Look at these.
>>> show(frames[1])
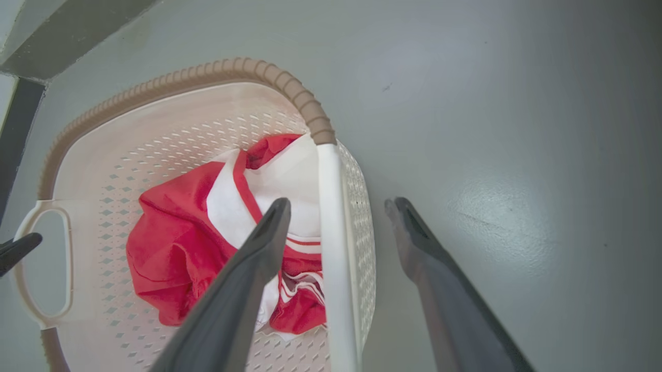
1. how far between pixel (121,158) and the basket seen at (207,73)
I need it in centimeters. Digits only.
13.6
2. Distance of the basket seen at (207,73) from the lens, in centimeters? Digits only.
14.2
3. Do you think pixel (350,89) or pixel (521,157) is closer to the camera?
pixel (521,157)
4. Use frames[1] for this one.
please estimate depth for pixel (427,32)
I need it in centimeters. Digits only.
23.3
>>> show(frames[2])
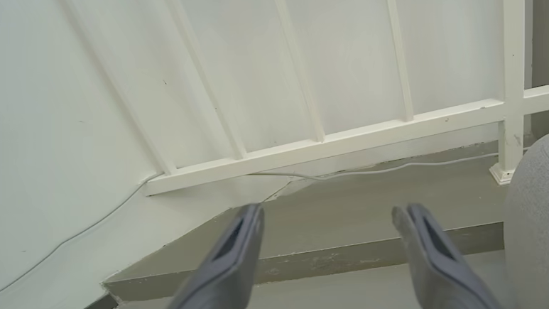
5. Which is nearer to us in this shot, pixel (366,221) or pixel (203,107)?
pixel (366,221)
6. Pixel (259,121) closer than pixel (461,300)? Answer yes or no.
no
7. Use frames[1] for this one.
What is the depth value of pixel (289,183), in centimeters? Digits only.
21.4
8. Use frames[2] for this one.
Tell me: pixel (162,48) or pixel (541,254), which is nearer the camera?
pixel (541,254)
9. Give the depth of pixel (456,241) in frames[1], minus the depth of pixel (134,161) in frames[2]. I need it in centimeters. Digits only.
-65.0
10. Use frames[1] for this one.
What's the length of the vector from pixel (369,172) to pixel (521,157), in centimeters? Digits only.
12.8
